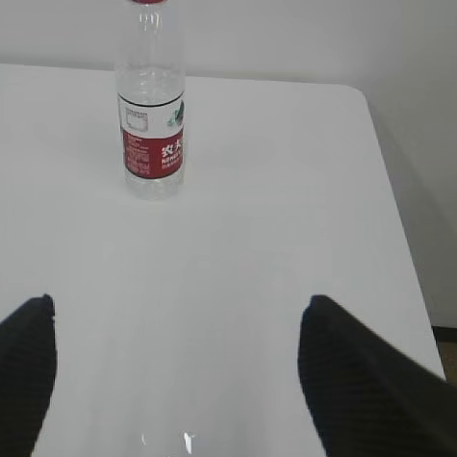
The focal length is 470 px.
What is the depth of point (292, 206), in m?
0.498
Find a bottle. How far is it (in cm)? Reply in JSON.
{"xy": [149, 66], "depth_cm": 39.3}
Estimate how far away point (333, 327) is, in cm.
9.6
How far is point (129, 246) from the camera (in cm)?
46.0
